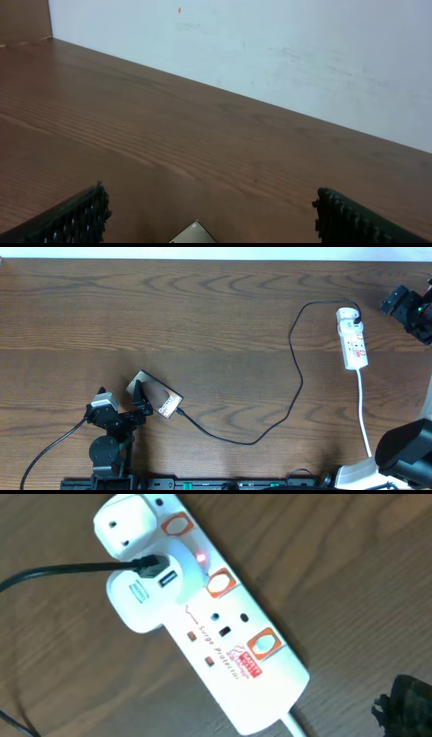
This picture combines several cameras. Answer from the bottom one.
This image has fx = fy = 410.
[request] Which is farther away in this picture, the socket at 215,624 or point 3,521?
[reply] point 3,521
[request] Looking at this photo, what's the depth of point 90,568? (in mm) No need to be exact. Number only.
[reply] 340
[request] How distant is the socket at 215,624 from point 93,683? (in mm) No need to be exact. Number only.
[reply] 124
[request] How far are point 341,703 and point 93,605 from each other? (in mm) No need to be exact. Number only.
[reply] 209
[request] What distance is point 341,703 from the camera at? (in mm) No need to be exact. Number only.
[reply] 319
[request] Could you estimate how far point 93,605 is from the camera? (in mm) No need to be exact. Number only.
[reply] 344
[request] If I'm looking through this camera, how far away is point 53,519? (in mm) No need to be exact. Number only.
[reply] 346
